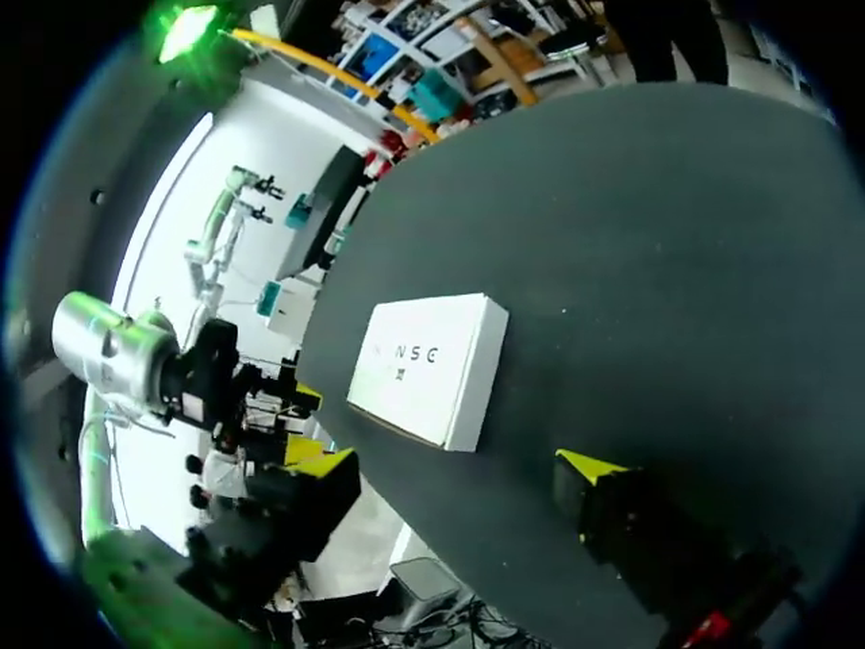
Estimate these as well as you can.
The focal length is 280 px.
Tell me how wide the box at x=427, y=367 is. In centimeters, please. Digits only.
14.7
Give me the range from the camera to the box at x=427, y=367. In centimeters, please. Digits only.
28.6
